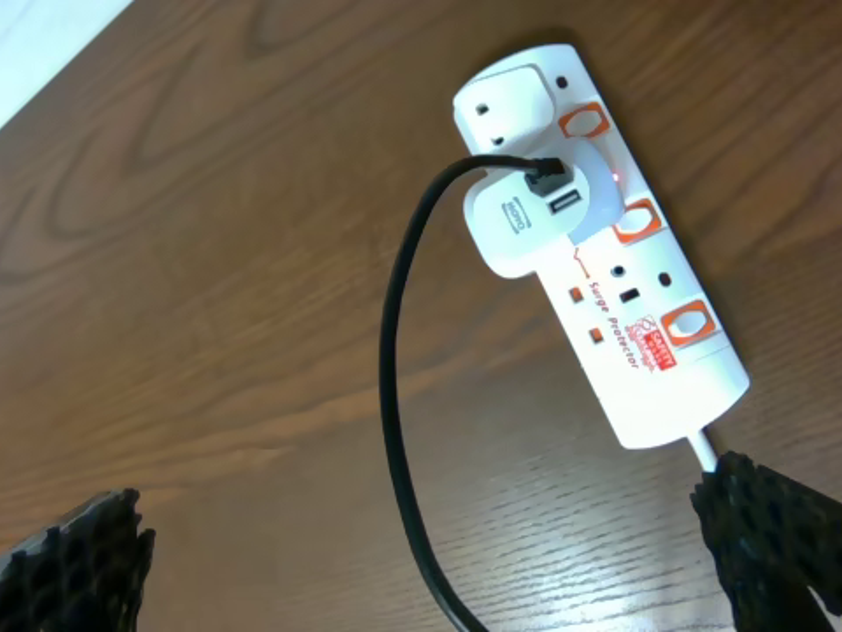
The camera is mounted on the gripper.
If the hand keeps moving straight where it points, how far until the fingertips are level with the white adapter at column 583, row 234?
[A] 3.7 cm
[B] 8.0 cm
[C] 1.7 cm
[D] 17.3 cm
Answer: [D]
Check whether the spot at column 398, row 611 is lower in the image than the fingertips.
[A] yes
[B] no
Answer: [A]
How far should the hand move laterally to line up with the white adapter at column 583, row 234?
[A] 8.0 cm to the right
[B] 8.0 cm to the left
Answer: [A]
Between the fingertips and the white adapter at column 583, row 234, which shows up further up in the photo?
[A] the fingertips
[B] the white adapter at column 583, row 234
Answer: [B]
